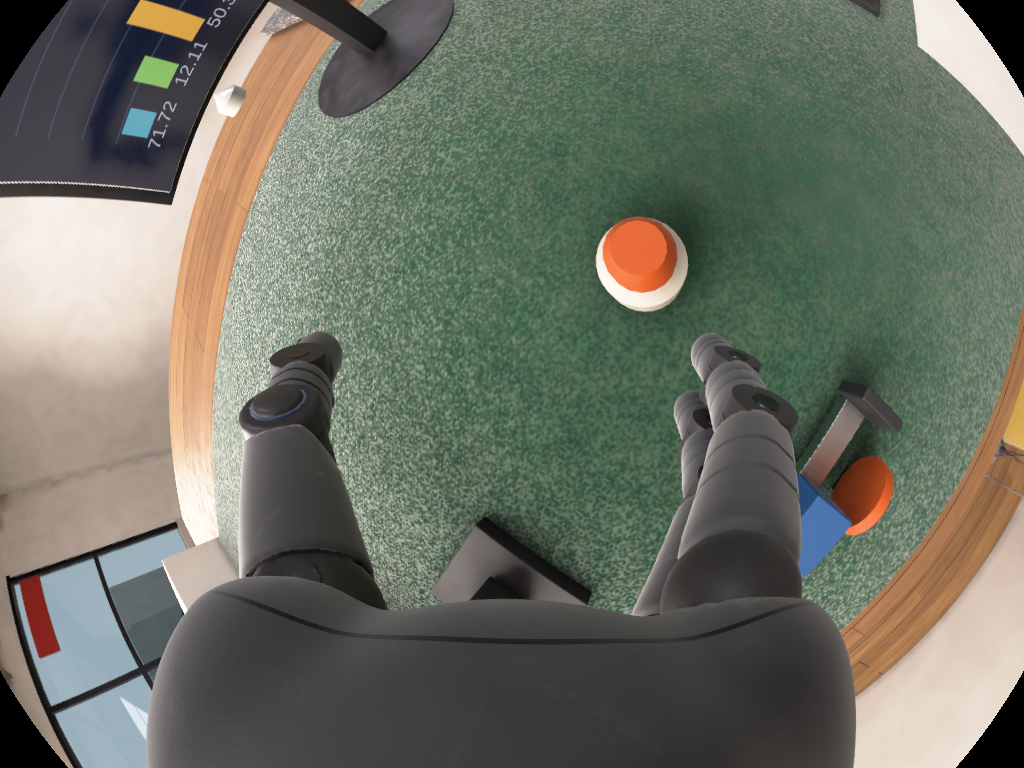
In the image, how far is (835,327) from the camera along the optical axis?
0.228m

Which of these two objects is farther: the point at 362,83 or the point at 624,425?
the point at 362,83

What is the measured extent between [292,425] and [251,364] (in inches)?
28.25

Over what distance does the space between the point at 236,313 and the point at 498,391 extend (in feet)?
2.225

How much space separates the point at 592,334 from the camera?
327mm

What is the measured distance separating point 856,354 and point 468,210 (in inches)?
17.06

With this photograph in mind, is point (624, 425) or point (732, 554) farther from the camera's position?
point (624, 425)

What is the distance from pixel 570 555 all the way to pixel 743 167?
44.6 centimetres

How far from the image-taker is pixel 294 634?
27 mm

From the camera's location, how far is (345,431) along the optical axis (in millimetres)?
486

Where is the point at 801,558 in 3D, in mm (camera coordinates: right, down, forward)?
(226, 137, 187)

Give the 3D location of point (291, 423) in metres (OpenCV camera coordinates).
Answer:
(-0.058, 0.010, 0.081)

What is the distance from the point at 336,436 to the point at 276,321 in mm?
256

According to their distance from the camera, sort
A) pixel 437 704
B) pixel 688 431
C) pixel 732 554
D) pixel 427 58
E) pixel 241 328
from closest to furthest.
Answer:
1. pixel 437 704
2. pixel 732 554
3. pixel 688 431
4. pixel 427 58
5. pixel 241 328

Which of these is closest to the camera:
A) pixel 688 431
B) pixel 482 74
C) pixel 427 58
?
pixel 688 431

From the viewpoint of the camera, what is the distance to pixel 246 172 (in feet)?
1.959

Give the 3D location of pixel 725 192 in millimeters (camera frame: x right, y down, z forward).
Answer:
(200, -179, 255)

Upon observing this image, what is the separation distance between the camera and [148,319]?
1.909 meters

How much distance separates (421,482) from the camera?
0.435 m

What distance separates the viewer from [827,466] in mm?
224

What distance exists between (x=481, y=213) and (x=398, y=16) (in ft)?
1.627

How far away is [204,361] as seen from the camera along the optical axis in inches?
30.05

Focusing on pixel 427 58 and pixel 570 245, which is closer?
pixel 570 245
